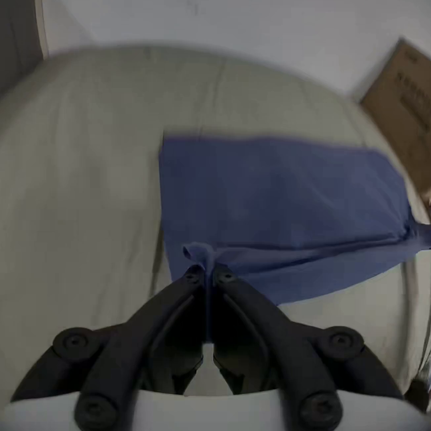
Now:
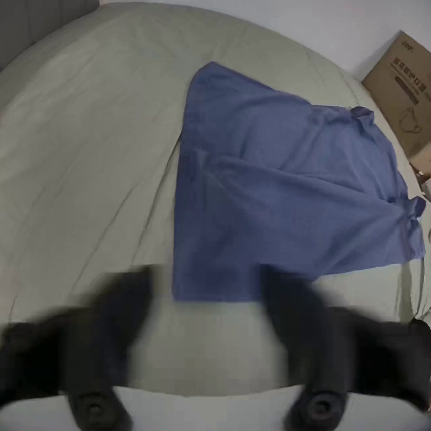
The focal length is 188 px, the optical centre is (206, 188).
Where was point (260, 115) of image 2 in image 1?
hidden
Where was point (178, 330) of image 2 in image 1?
out of view
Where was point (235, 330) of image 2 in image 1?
out of view
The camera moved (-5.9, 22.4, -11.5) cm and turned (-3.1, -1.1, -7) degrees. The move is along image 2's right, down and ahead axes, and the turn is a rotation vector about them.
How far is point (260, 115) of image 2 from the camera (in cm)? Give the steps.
In image 1: hidden, so can't triangulate
Depth: about 28.3 cm
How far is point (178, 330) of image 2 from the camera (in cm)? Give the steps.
In image 1: out of view, so can't triangulate
Depth: about 13.5 cm
